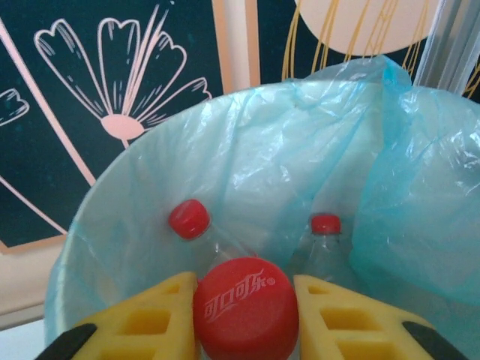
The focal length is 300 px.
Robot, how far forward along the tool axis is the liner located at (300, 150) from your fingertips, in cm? 17.3
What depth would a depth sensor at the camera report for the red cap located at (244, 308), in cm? 7.5
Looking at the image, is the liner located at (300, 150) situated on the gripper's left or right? right
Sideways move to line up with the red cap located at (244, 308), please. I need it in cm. left: 0.1
